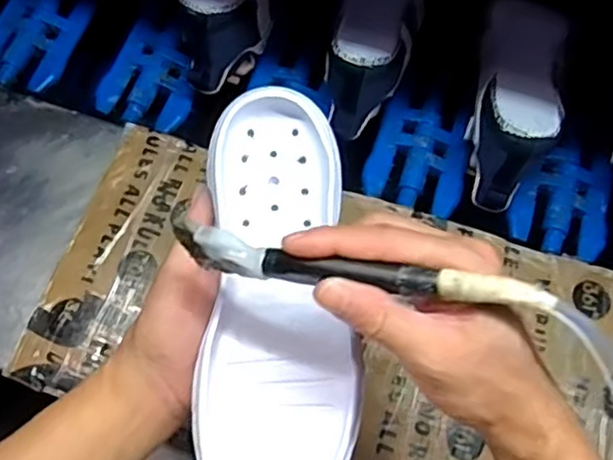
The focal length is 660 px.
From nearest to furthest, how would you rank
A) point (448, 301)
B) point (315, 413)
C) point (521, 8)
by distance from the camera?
point (448, 301)
point (315, 413)
point (521, 8)

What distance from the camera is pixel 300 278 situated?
0.319 meters

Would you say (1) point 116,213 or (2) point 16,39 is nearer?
(1) point 116,213

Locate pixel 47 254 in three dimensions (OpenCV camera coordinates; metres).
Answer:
(-0.222, 0.021, 0.558)

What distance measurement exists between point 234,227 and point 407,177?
0.890 feet

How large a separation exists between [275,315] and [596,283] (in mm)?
317

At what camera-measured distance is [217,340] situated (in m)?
0.390

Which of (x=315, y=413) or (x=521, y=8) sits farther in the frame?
(x=521, y=8)

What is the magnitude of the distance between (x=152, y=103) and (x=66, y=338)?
251mm

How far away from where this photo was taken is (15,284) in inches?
21.61

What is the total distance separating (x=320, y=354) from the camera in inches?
15.34

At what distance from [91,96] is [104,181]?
122mm

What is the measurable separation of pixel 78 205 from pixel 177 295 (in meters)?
0.233

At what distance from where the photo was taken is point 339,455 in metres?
0.363

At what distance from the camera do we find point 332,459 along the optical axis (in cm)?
36.2

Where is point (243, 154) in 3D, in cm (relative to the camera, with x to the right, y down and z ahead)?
(-4.0, -4.8, 41.9)

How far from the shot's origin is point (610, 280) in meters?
0.569

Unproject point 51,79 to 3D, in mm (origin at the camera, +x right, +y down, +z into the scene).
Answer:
(-261, -154, 661)

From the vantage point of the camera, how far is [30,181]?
58.6 cm

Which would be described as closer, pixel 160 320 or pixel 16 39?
pixel 160 320

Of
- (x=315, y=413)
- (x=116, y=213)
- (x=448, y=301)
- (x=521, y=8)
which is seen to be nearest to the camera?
(x=448, y=301)

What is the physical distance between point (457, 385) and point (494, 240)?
0.986 feet

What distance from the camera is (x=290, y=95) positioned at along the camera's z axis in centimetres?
40.6
